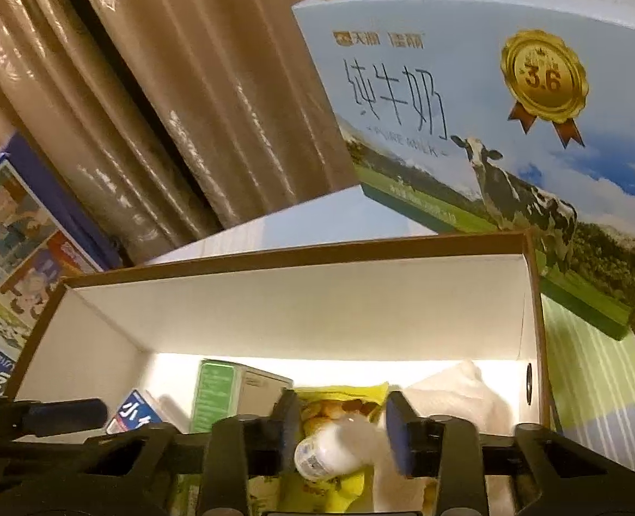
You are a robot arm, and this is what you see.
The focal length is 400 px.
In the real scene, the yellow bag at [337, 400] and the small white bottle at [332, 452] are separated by 7 cm, point to point.
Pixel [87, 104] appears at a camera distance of 111 cm.
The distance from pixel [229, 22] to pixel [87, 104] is 52 cm.
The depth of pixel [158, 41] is 105 cm.
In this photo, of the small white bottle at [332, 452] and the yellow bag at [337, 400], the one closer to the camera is the small white bottle.
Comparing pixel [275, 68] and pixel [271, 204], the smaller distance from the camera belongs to pixel [275, 68].
